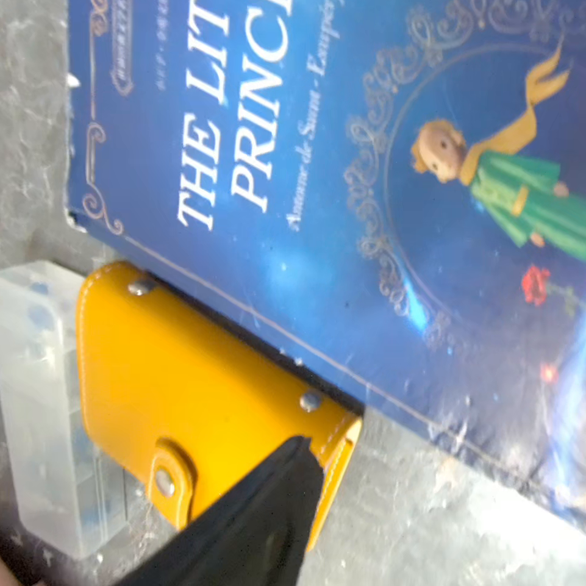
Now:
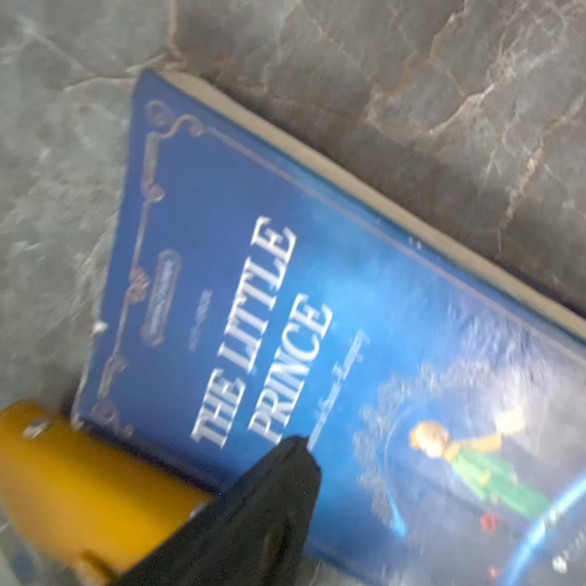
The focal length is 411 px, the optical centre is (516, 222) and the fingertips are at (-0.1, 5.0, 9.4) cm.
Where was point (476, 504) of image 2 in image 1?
[513, 255]
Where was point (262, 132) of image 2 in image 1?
out of view
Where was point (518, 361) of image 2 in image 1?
out of view
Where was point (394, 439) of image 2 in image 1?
[393, 164]
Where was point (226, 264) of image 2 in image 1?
out of view
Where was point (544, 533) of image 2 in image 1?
out of view
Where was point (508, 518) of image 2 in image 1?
[561, 269]
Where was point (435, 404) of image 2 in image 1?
[438, 84]
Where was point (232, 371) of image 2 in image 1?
[202, 111]
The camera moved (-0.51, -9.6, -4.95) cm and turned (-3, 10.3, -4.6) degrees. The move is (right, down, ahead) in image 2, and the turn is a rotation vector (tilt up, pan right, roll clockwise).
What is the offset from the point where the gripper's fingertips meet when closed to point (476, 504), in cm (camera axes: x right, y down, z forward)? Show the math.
Same point in image 1: (513, 255)
Lens distortion: small
With the camera's turn undone = (513, 255) rotated by (3, -10.3, 4.6) degrees = (437, 230)
Parallax in y = 230 - 504 = -274 px
Pixels from centre = 230 - 222 = 8 px
Depth = (focal length * move down - pixels from centre * move ahead) / parallax = (411 * (-9.6) - 8 * (-4.95)) / (-274) = (-3945.6 - (-39.6)) / (-274) = -3906 / (-274) = 14.3 cm
Right of the camera ≈ -1.4 cm
Down from the camera ≈ 9.2 cm
From the fingertips = (right, down, depth) - fingertips = (-1.4, 9.2, 14.3) - (-0.1, 5.0, 9.4) = (-1.3, 4.2, 4.9) cm
Would the fingertips close on that exact spot? no
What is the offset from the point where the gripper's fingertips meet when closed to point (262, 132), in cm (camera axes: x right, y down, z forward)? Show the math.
Same point in image 1: out of view, so can't triangulate
Depth ≈ 12.7 cm
Right of the camera ≈ -7.8 cm
Down from the camera ≈ -2.6 cm
From the fingertips = (right, down, depth) - fingertips = (-7.8, -2.6, 12.7) - (-0.1, 5.0, 9.4) = (-7.7, -7.6, 3.3) cm
Would the fingertips close on that exact spot? no
